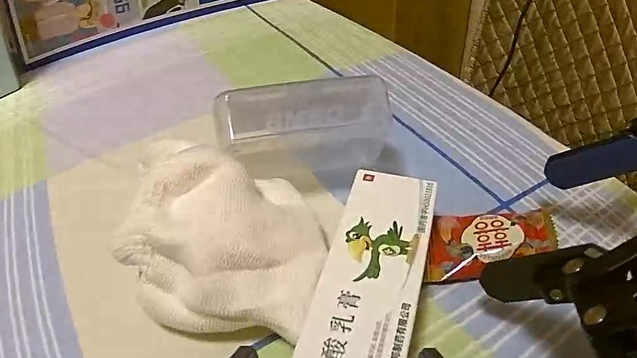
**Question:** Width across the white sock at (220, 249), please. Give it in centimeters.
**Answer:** 8

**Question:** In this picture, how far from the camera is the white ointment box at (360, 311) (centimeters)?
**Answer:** 17

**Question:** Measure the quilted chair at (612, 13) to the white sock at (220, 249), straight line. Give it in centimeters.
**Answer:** 66

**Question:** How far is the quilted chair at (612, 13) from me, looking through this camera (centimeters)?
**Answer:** 56

